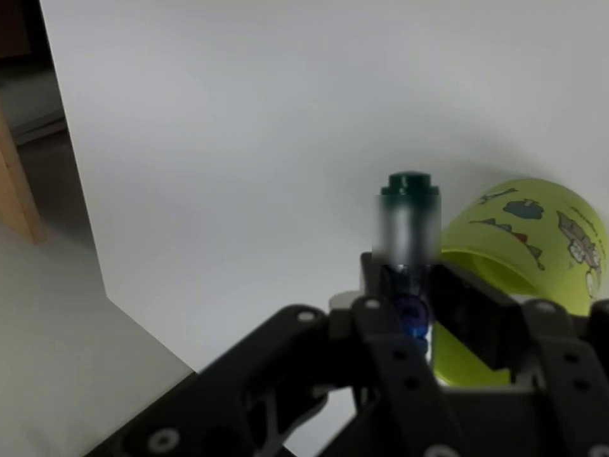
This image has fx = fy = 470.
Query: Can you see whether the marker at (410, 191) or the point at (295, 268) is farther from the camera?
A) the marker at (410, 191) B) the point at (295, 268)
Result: B
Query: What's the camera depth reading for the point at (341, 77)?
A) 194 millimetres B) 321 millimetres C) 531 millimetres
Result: B
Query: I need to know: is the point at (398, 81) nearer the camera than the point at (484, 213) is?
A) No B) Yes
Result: A
